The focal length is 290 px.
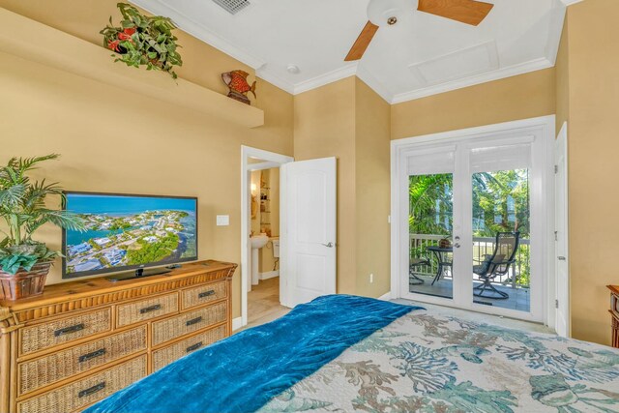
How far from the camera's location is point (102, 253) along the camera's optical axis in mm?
2074

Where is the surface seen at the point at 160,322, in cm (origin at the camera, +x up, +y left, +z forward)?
(-86, 111, 212)

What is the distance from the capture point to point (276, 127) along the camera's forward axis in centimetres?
381

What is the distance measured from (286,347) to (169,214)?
1.71 metres

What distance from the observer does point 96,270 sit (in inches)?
80.6

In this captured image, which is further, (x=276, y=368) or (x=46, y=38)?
(x=46, y=38)

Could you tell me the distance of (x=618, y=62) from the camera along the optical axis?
6.90 ft

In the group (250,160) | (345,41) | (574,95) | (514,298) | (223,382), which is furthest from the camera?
(250,160)

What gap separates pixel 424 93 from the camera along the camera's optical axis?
4.11 m

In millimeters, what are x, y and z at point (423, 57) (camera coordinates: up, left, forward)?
(1734, -1323, 3340)

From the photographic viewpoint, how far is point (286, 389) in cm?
100

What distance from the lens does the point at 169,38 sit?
7.30 ft

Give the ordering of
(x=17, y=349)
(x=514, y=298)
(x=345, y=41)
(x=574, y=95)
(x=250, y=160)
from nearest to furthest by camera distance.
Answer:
(x=17, y=349) → (x=574, y=95) → (x=345, y=41) → (x=514, y=298) → (x=250, y=160)

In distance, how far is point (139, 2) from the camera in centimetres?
238

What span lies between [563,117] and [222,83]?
331cm

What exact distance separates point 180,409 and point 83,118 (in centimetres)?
218

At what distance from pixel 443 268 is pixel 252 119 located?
322cm

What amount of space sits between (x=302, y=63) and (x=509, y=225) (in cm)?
325

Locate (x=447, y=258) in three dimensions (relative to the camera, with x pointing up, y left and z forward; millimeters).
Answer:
(-727, -1920, 3996)

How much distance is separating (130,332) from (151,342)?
18 cm

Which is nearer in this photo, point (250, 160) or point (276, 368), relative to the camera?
point (276, 368)

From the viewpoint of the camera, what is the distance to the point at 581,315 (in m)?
2.17
